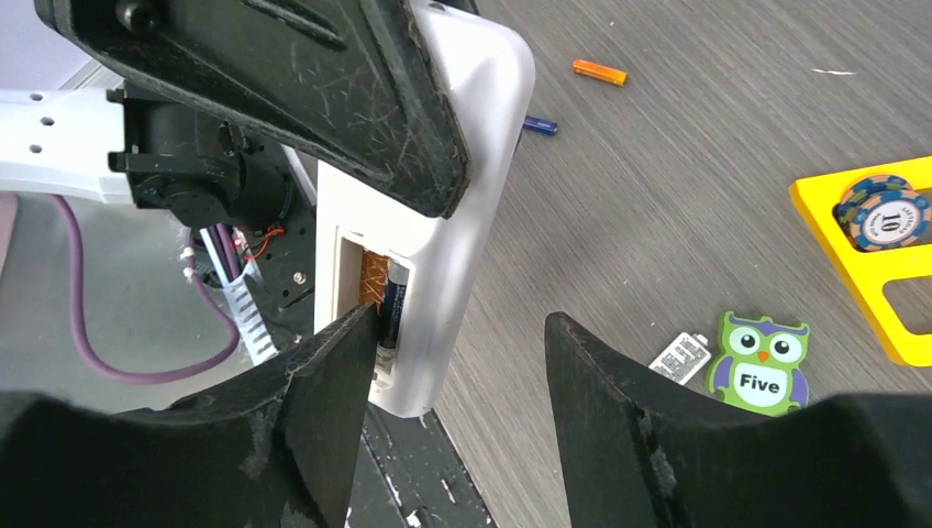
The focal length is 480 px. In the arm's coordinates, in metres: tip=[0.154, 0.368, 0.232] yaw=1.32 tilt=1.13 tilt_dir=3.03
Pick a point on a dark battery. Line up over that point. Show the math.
Dark battery: pixel (395, 300)
Where the gripper would land: (458, 319)
Offset right in the picture ~ -0.013 m
Offset up in the picture ~ 0.004 m
Picture right, in the arm's axes = (cos(yaw), sin(yaw)) = (cos(1.32), sin(1.32)) = (0.248, 0.969)
Picture up, in the arm's axes = (-sin(yaw), cos(yaw)) = (-0.969, 0.248)
Move = offset right * picture right + offset up * picture up = -0.013 * (0.248, 0.969) + 0.004 * (-0.969, 0.248) = (-0.007, -0.012) m
Goal = tip + move = (0.154, 0.368) + (-0.007, -0.012) = (0.147, 0.356) m
Distance to move = sqrt((-0.007)**2 + (-0.012)**2) = 0.014 m
Already lined up (within 0.02 m)? 0.014 < 0.02, so yes
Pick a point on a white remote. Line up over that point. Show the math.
White remote: pixel (485, 165)
Where the gripper would land: (458, 319)
Offset right in the picture ~ 0.022 m
Offset up in the picture ~ 0.028 m
Picture right, in the arm's axes = (cos(yaw), sin(yaw)) = (cos(1.32), sin(1.32)) = (0.248, 0.969)
Picture up, in the arm's axes = (-sin(yaw), cos(yaw)) = (-0.969, 0.248)
Move = offset right * picture right + offset up * picture up = 0.022 * (0.248, 0.969) + 0.028 * (-0.969, 0.248) = (-0.022, 0.028) m
Goal = tip + move = (0.154, 0.368) + (-0.022, 0.028) = (0.132, 0.396) m
Distance to move = sqrt((-0.022)**2 + 0.028**2) = 0.036 m
Already lined up (within 0.02 m)? 0.036 >= 0.02, so no
